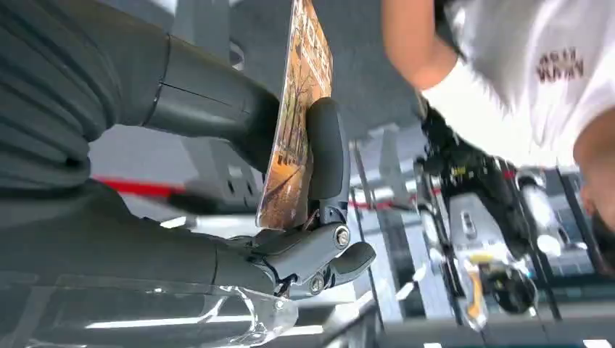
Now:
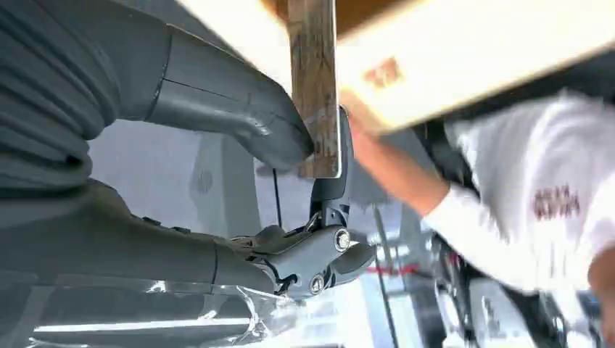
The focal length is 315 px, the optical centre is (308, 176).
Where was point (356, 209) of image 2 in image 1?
hidden
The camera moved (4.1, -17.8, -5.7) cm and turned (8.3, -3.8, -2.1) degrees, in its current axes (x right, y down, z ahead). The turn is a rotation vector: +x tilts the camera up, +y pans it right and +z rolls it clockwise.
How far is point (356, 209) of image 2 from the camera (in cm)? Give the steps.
Match in image 1: hidden, so can't triangulate
Depth ≈ 323.6 cm
